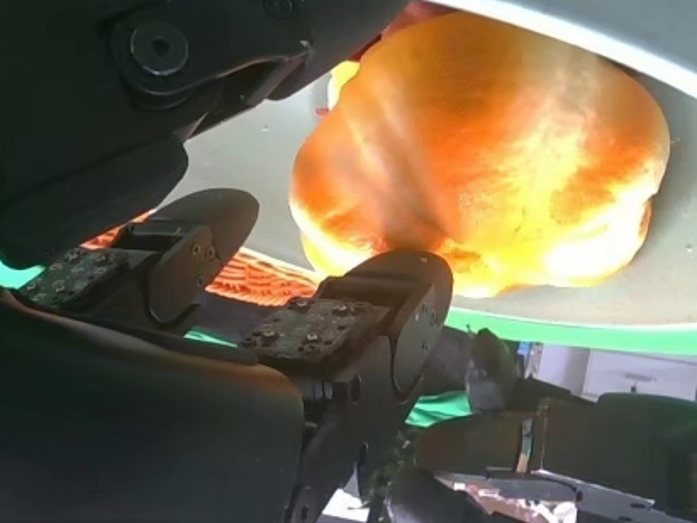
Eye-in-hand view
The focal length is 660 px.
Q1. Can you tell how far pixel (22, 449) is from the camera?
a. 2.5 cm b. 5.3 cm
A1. b.

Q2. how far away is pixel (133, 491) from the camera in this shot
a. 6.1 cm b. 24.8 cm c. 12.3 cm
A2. a.

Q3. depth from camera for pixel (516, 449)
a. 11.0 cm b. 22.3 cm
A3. b.

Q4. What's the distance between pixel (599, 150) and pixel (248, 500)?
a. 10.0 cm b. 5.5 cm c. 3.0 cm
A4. a.

